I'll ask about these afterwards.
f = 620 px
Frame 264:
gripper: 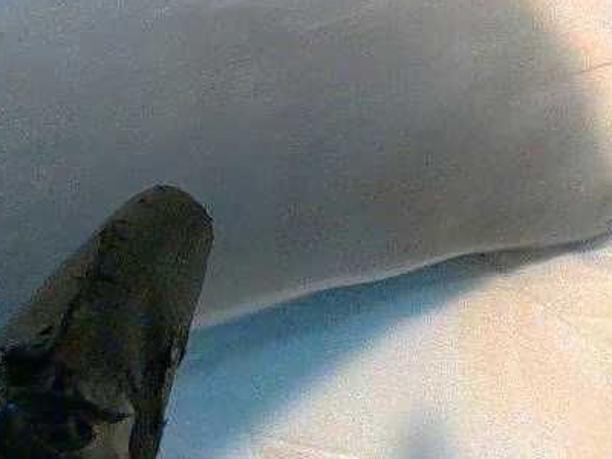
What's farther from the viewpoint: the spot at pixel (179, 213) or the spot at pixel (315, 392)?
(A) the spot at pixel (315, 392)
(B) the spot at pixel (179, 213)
A
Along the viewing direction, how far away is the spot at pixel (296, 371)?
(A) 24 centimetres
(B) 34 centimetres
A
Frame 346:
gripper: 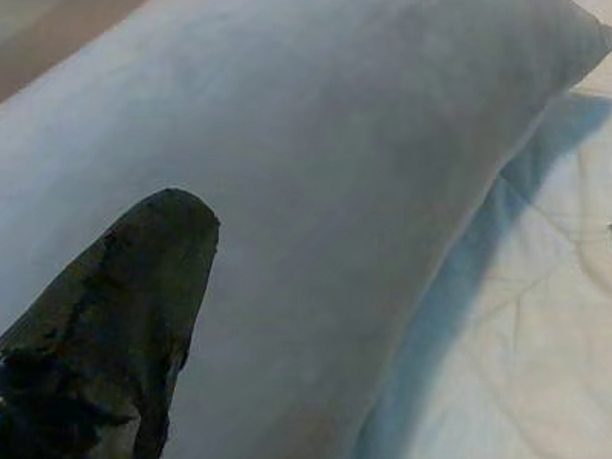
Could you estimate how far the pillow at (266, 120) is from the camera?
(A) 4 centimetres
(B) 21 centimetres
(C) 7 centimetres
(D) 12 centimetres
B
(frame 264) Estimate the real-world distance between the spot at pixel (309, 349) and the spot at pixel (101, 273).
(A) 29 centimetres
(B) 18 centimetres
B
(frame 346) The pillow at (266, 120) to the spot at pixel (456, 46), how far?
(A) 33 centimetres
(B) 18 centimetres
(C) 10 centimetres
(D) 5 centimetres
C
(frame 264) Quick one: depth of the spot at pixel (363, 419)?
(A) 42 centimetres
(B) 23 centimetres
B
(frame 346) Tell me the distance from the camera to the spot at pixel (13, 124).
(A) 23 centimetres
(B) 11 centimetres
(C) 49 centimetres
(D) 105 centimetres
A
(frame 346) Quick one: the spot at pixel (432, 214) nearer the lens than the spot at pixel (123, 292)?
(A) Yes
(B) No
B
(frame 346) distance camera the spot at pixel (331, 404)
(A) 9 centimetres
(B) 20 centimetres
B
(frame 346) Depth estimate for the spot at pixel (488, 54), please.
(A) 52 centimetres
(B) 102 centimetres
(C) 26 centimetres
C
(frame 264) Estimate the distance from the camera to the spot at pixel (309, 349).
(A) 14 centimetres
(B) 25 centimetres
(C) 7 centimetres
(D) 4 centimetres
B
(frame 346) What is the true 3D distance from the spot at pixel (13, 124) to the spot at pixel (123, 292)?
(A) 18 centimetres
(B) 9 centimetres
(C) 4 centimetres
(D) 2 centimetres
A
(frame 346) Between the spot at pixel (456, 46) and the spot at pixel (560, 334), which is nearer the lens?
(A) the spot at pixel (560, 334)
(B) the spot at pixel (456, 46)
B
